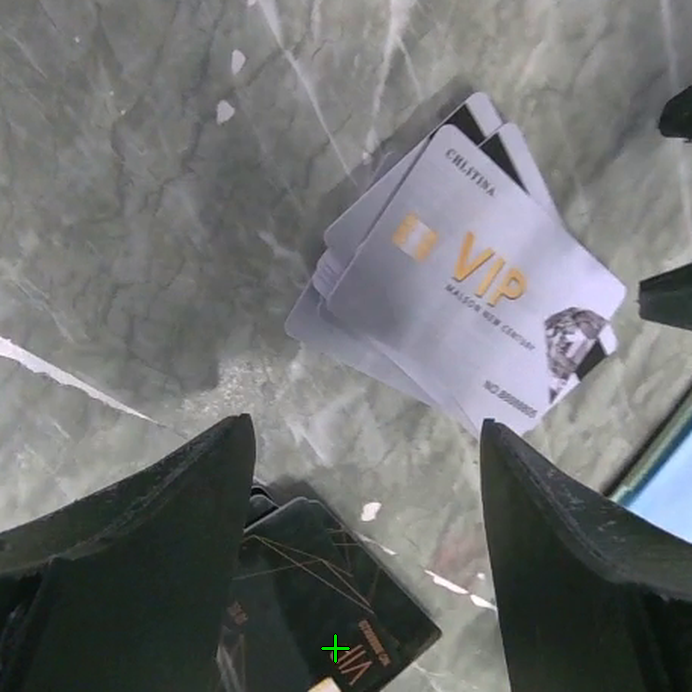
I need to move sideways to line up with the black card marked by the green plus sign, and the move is 1.2 centimeters left.
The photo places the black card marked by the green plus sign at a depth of 20.8 centimeters.
